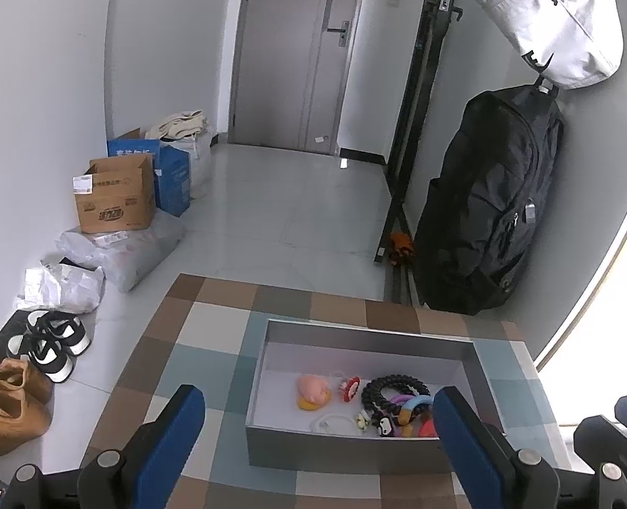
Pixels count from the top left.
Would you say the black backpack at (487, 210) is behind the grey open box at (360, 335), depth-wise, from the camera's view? Yes.
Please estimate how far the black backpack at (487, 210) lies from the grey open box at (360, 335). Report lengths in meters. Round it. ~0.34 m.
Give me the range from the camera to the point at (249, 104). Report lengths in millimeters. ~2280 mm.
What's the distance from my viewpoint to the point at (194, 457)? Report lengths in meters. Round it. ~0.19 m.
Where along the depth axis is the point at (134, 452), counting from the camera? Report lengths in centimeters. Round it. ~6 cm.
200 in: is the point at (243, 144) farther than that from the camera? No.
